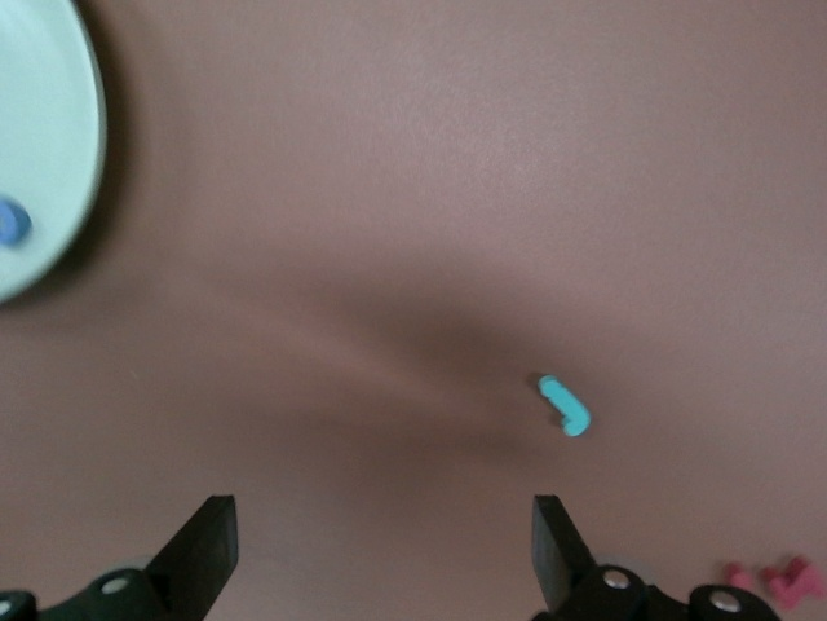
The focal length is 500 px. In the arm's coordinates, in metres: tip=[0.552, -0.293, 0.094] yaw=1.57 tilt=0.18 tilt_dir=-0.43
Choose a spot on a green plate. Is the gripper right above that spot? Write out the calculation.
Green plate: pixel (53, 115)
Going straight down, the gripper lands at: (412, 386)
Gap right in the image ≈ -0.170 m
Gap up in the image ≈ 0.137 m
Image right, in the arm's axes = (cos(yaw), sin(yaw)) = (cos(1.57), sin(1.57)) = (0.001, 1.000)
Image up, in the arm's axes = (-sin(yaw), cos(yaw)) = (-1.000, 0.001)
Move = gap right × image right + gap up × image up = -0.170 × (0.001, 1.000) + 0.137 × (-1.000, 0.001) = (-0.137, -0.170) m
Target = tip + move = (0.552, -0.293) + (-0.137, -0.170) = (0.415, -0.463) m
Distance to move = √((-0.137)² + (-0.170)²) = 0.218 m
Lined up (within 0.02 m)? 0.218 ≥ 0.02, so no
